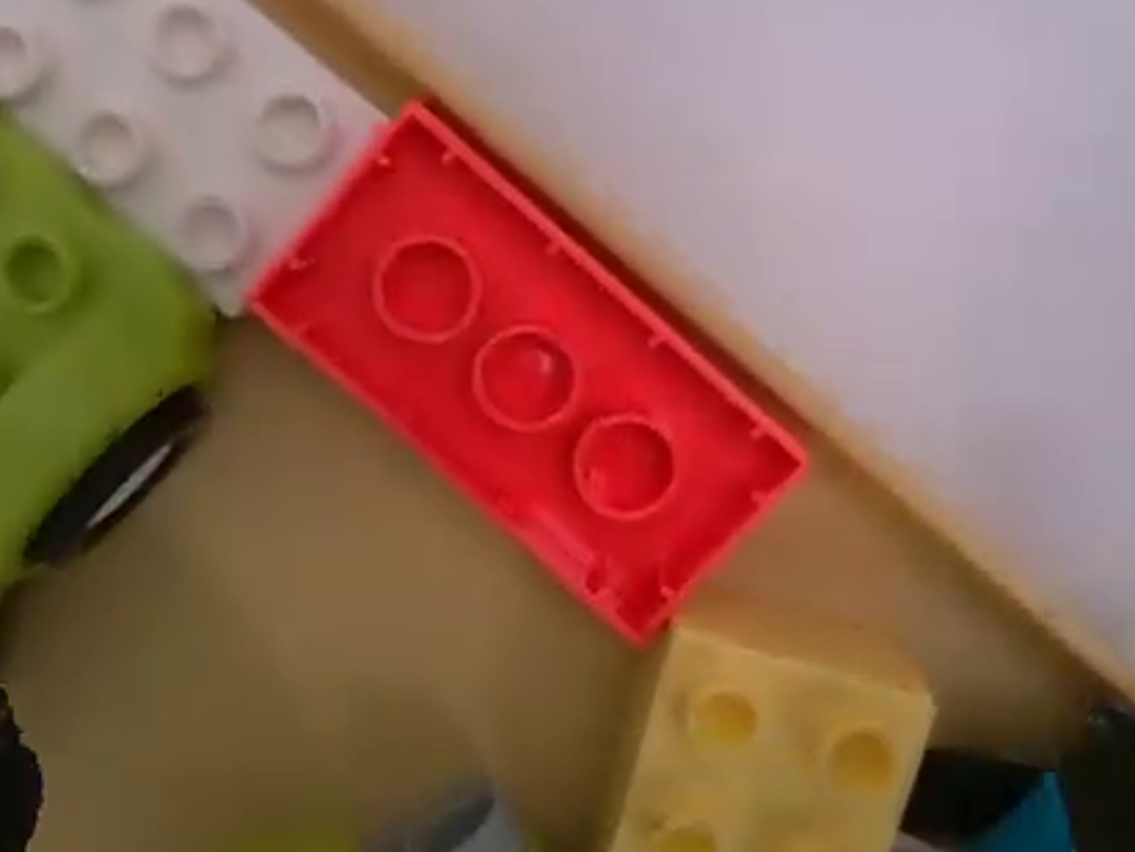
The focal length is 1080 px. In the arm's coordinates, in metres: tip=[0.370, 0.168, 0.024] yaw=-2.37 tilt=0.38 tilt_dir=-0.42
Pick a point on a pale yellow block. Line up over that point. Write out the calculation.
Pale yellow block: at (781, 732)
Going straight down, the gripper lands at: (587, 611)
Gap right in the picture ≈ 0.024 m
Gap up in the picture ≈ -0.013 m
Picture right, in the arm's axes = (cos(yaw), sin(yaw)) = (cos(-2.37), sin(-2.37)) = (-0.717, -0.697)
Picture up, in the arm's axes = (-sin(yaw), cos(yaw)) = (0.697, -0.717)
Move = gap right · picture right + gap up · picture up = 0.024 · (-0.717, -0.697) + (-0.013) · (0.697, -0.717) = (-0.026, -0.007) m
Goal = tip + move = (0.370, 0.168) + (-0.026, -0.007) = (0.344, 0.161) m
Length of the move = √((-0.026)² + (-0.007)²) = 0.027 m
Lined up before the move (within 0.02 m)? 0.027 ≥ 0.02, so no
